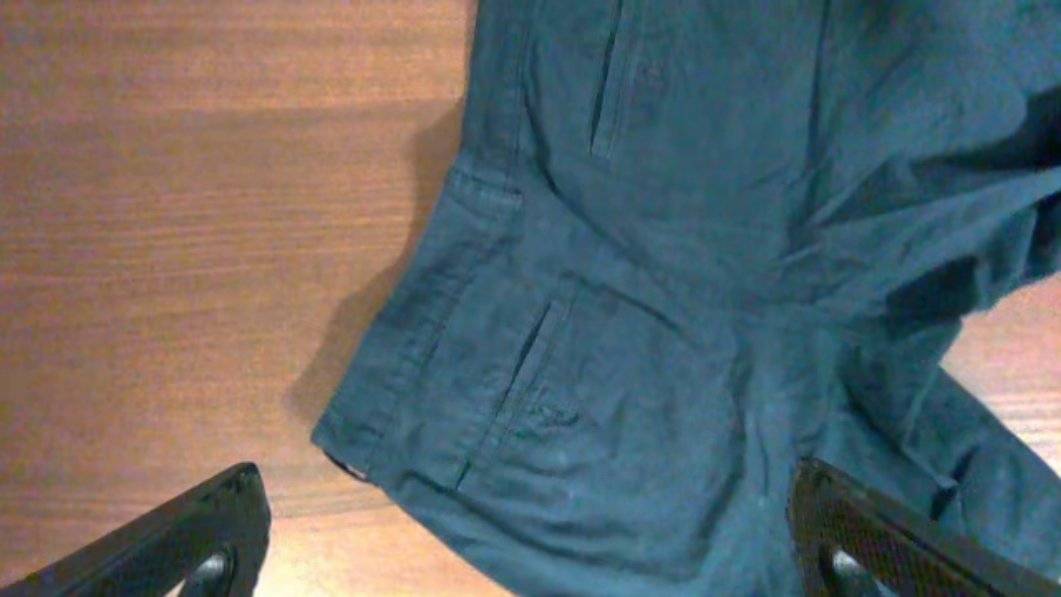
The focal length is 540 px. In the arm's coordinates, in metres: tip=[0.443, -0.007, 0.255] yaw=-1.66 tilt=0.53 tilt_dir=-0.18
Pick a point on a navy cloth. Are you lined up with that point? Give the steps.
Navy cloth: at (753, 189)
Spot straight below the gripper: (508, 377)
Gap right in the image ~ 0.171 m
Gap up in the image ~ 0.132 m
Image right, in the arm's axes = (cos(yaw), sin(yaw)) = (cos(-1.66), sin(-1.66)) = (-0.089, -0.996)
Image up, in the arm's axes = (-sin(yaw), cos(yaw)) = (0.996, -0.089)
Move = gap right * image right + gap up * image up = 0.171 * (-0.089, -0.996) + 0.132 * (0.996, -0.089) = (0.116, -0.182) m
Goal = tip + move = (0.443, -0.007) + (0.116, -0.182) = (0.559, -0.189) m
Distance to move = sqrt(0.116**2 + (-0.182)**2) = 0.216 m
Lined up (within 0.02 m)? 0.216 >= 0.02, so no
